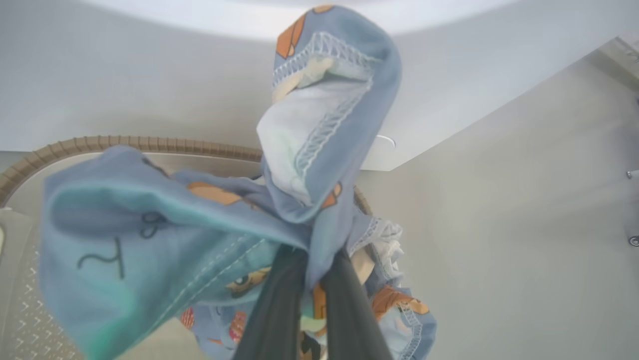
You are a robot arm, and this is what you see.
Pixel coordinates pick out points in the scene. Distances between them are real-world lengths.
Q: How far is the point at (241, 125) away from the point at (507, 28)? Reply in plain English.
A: As the crow flies, the point at (241, 125) to the point at (507, 28) is 19.8 centimeters.
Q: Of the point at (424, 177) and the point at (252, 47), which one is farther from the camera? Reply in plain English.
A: Seen from the camera, of the point at (252, 47) and the point at (424, 177) the further one is the point at (424, 177).
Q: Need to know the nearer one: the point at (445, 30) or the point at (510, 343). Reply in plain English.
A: Between the point at (445, 30) and the point at (510, 343), the one more in the foreground is the point at (445, 30).
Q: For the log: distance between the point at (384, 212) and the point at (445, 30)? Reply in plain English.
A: The actual distance between the point at (384, 212) and the point at (445, 30) is close to 29.0 centimeters.
